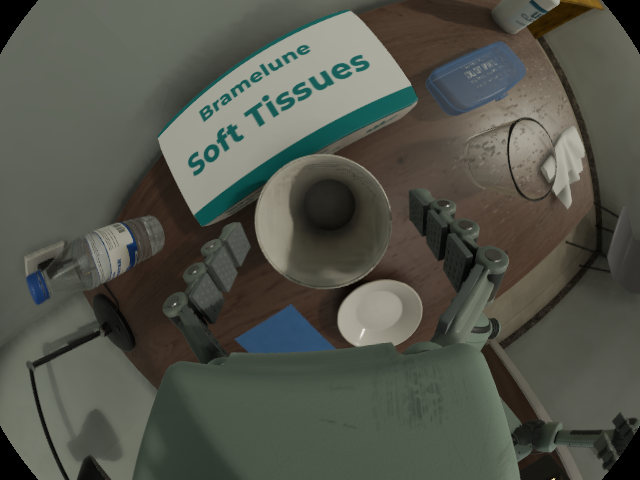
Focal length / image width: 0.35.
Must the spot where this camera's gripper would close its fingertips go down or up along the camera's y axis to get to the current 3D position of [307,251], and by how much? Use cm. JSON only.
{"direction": "down", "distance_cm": 2.4}

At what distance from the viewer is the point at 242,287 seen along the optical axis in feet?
0.95

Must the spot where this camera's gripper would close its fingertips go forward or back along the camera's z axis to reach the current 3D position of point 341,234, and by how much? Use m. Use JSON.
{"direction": "forward", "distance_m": 0.083}

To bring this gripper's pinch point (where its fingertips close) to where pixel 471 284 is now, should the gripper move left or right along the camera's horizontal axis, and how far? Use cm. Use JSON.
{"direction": "right", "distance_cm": 5.0}

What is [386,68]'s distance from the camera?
0.461 feet

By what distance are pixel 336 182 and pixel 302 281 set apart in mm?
126

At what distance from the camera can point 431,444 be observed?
0.02 m

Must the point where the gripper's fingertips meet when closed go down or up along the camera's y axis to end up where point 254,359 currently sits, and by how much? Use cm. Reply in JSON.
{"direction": "down", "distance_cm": 4.5}

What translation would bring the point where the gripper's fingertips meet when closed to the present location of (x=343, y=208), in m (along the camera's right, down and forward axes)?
(0.023, -0.021, 0.094)

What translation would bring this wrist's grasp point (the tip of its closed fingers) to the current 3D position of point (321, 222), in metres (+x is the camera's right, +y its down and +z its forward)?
(-0.001, -0.006, 0.101)

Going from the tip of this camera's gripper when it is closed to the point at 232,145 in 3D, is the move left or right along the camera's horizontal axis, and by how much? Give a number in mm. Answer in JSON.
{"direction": "left", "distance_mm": 78}

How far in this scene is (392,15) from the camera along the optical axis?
17.0 centimetres

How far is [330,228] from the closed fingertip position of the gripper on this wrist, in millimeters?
102

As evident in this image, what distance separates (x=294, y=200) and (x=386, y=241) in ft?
0.34

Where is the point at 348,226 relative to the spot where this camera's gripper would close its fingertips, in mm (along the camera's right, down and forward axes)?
(28, -1, 89)

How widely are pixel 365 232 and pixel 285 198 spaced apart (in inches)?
2.87

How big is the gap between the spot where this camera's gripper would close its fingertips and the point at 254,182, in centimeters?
7.3

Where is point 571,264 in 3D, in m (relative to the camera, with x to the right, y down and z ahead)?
(2.161, 0.211, 1.018)

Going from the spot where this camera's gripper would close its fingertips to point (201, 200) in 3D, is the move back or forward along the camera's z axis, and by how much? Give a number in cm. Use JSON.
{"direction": "forward", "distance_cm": 3.6}

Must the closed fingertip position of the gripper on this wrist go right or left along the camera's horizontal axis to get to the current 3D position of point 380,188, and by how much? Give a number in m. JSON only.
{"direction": "right", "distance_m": 0.034}
